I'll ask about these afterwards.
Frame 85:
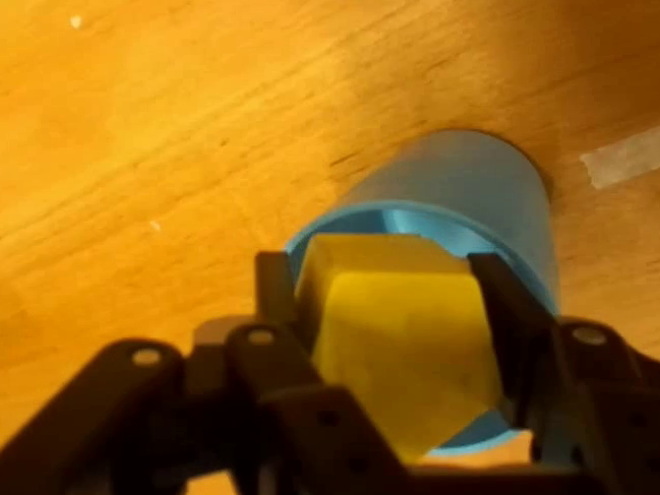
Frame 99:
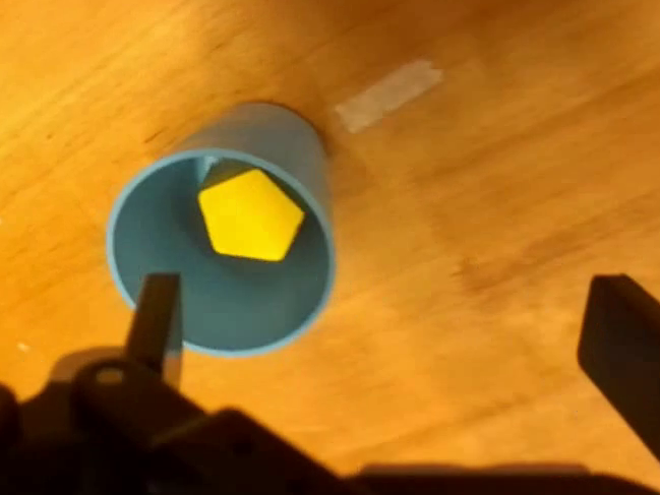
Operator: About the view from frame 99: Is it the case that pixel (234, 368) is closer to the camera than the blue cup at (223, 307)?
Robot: no
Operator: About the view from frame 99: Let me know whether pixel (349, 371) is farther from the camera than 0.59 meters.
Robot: no
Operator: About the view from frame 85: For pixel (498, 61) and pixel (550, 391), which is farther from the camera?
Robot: Seen from the camera, of pixel (498, 61) and pixel (550, 391) the further one is pixel (498, 61).
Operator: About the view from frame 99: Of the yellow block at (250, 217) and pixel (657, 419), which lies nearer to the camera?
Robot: In the depth comparison of the yellow block at (250, 217) and pixel (657, 419), the closer one is pixel (657, 419).
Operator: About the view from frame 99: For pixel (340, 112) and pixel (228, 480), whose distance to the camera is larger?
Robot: Depth comparison of pixel (340, 112) and pixel (228, 480): the farther is pixel (340, 112).
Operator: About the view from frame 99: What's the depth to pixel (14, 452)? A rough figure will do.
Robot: Pixel (14, 452) is at a depth of 0.10 meters.
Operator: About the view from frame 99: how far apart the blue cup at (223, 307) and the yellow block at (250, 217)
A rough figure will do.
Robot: As the crow flies, the blue cup at (223, 307) to the yellow block at (250, 217) is 0.04 meters.
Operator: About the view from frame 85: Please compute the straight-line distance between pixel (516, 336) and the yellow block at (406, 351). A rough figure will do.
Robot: The distance from pixel (516, 336) to the yellow block at (406, 351) is 0.02 meters.
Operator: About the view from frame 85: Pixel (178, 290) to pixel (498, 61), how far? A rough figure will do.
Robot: distance from pixel (178, 290) to pixel (498, 61) is roughly 0.18 meters
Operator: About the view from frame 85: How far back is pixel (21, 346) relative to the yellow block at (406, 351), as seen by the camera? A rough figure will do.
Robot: The camera's distance to pixel (21, 346) is greater than its distance to the yellow block at (406, 351) by 0.28 meters.
